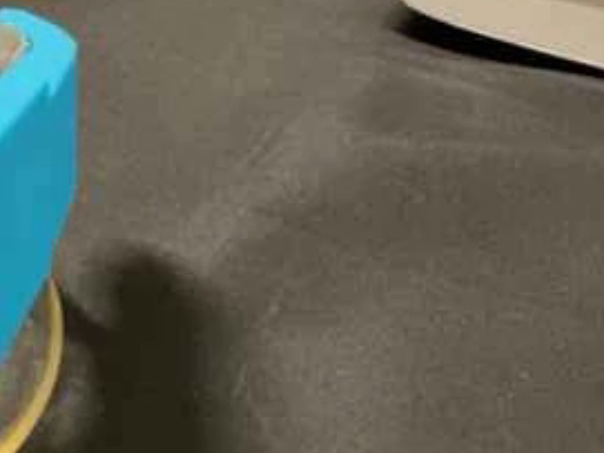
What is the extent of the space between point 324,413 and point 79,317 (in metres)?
0.060

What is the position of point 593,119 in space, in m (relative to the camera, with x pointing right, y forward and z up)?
(0.079, 0.275, 0.029)

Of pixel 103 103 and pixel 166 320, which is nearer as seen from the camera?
pixel 166 320

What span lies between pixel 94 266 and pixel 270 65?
9.3cm

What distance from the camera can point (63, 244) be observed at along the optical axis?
233 mm

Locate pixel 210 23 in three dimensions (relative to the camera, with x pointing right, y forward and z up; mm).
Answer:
(-29, 305, 65)

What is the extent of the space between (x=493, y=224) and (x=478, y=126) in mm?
38

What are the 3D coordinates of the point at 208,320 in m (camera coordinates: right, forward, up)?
(-0.021, 0.218, -0.021)

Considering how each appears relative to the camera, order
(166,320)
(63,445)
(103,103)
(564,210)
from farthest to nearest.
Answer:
(103,103)
(564,210)
(166,320)
(63,445)

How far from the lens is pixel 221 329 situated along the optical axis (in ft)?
0.712

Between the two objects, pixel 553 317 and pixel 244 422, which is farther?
pixel 553 317

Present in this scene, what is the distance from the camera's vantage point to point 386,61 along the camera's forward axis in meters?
0.293

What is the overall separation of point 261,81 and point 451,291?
0.092 m

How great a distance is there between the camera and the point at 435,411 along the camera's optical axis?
205 millimetres

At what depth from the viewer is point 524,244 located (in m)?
0.240

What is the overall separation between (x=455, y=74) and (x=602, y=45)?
40mm

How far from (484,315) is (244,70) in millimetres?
109

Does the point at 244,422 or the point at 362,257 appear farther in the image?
the point at 362,257

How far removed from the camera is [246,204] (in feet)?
0.808

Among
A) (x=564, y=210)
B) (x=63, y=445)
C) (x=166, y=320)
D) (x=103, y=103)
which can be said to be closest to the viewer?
(x=63, y=445)

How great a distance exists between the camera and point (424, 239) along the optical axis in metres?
0.240

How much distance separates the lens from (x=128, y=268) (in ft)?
0.749

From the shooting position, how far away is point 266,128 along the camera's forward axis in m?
0.269
